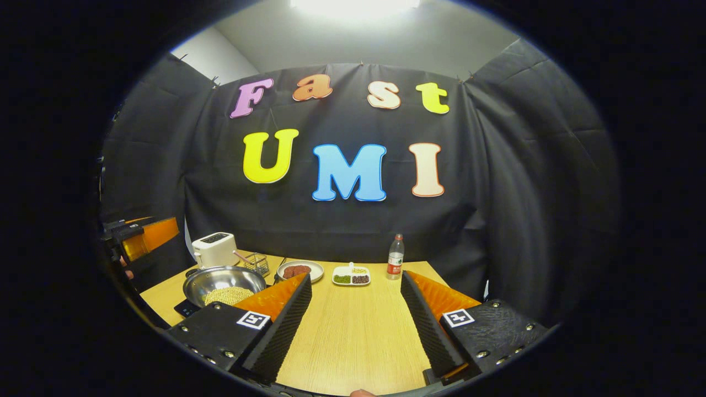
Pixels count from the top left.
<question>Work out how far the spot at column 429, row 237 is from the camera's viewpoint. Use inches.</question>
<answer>32.4</answer>
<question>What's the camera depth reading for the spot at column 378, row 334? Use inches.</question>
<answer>13.7</answer>
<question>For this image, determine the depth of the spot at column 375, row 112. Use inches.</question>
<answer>31.9</answer>
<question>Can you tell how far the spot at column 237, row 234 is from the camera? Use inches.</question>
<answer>33.2</answer>
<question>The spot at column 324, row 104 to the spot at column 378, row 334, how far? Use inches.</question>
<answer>44.7</answer>
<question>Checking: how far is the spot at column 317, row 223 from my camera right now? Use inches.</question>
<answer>33.3</answer>
